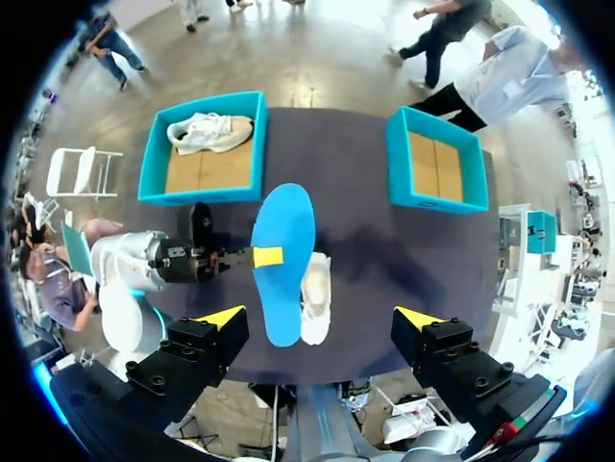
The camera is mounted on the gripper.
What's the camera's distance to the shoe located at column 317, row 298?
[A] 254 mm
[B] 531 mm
[B]

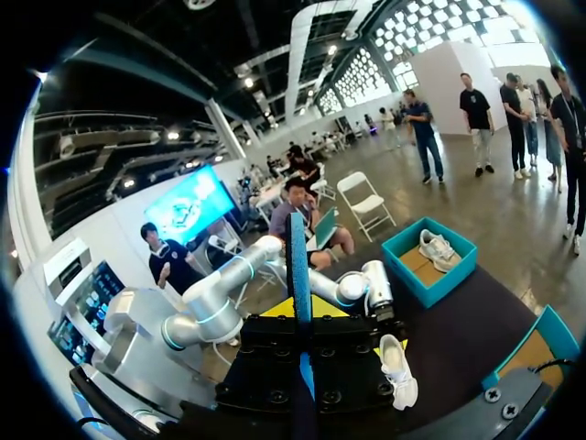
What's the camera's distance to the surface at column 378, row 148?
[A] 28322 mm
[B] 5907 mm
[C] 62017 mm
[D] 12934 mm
[B]

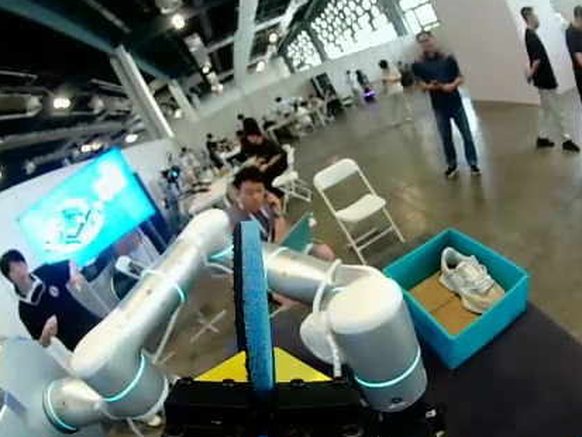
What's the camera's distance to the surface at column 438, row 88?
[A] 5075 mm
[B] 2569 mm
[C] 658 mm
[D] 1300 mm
[B]

